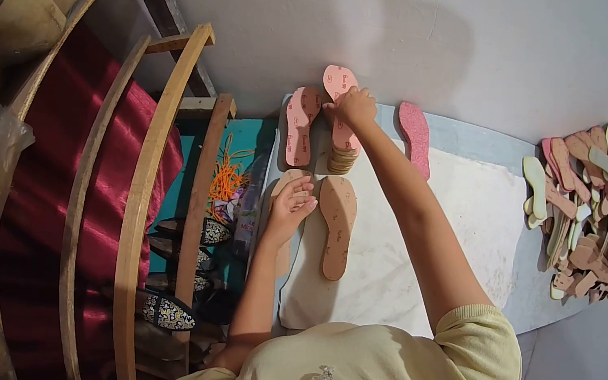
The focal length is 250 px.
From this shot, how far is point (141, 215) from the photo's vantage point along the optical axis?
0.963 feet

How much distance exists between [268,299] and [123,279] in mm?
239

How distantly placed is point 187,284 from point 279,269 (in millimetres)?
214

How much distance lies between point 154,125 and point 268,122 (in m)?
0.505

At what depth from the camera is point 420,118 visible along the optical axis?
652 millimetres

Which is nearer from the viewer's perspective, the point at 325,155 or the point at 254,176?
the point at 325,155

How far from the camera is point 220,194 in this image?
2.434 feet

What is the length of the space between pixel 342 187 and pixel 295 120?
0.687ft

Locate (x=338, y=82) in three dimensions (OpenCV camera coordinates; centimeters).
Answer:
(8.2, -25.7, 55.6)

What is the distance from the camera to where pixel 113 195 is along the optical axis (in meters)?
0.512

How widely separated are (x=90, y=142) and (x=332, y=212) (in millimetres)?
530

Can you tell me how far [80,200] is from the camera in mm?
308

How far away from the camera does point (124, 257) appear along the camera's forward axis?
0.268m

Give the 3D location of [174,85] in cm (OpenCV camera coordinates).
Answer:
(-21.6, -17.5, 35.4)

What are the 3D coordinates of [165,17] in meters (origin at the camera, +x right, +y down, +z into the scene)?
(-0.295, -0.370, 0.381)

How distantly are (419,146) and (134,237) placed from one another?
0.664 metres

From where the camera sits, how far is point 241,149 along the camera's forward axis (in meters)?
0.795

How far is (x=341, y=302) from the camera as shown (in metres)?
0.528

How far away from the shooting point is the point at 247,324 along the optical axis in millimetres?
365

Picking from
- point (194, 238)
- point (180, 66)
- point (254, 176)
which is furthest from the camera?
point (254, 176)

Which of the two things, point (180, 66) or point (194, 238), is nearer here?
point (180, 66)

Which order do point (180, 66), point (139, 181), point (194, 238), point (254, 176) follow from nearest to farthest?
1. point (139, 181)
2. point (180, 66)
3. point (194, 238)
4. point (254, 176)
